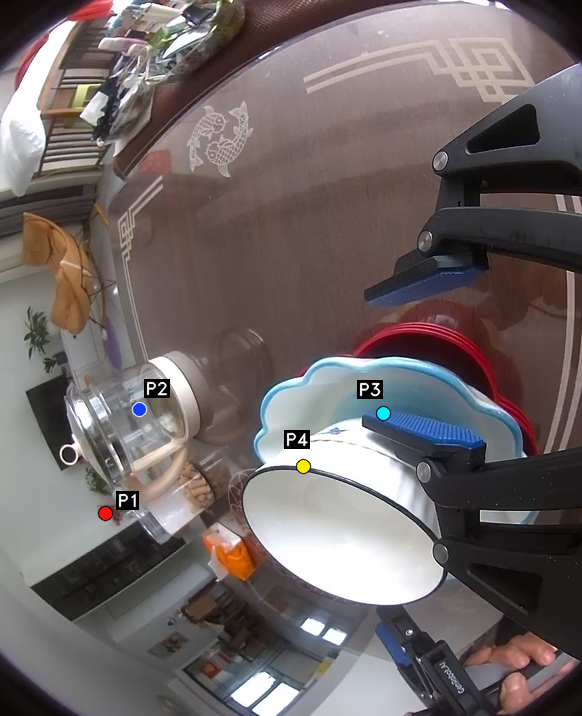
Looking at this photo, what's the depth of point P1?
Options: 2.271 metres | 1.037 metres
2.271 metres
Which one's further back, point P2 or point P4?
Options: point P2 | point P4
point P2
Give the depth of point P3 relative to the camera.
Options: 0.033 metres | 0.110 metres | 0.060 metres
0.110 metres
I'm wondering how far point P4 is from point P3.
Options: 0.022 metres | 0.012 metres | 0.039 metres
0.039 metres
